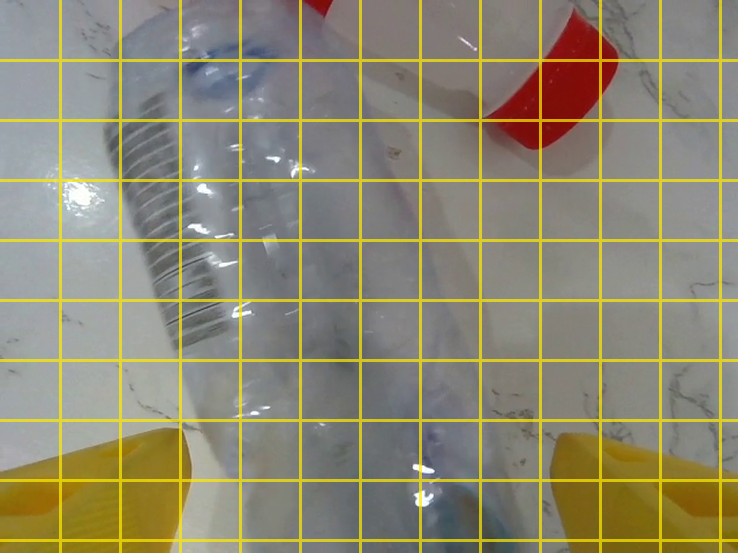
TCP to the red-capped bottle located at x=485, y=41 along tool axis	4.2 cm
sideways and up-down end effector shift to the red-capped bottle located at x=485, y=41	right 2.4 cm, up 7.8 cm
